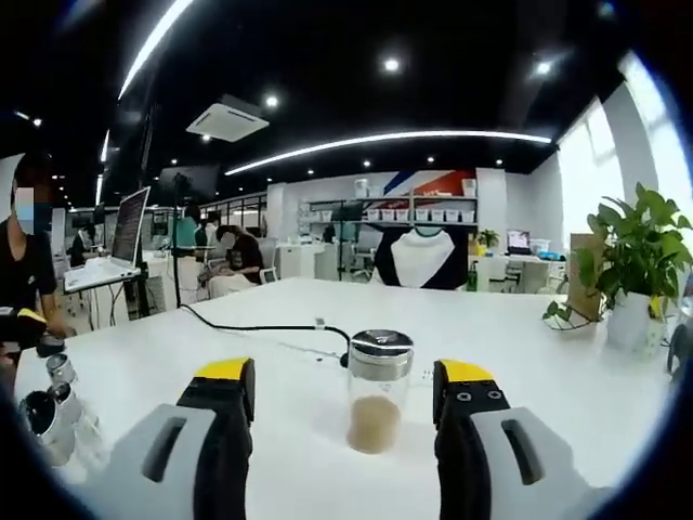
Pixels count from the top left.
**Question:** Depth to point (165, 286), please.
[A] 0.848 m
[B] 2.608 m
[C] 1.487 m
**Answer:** [C]

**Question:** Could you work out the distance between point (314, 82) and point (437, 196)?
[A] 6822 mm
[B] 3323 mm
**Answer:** [B]

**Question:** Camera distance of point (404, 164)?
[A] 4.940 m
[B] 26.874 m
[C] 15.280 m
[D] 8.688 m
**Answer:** [A]

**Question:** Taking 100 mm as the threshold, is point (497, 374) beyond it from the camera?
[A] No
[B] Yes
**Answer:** [B]

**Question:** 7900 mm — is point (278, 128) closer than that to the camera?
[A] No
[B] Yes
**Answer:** [B]

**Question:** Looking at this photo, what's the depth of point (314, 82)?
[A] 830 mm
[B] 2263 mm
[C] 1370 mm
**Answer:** [B]

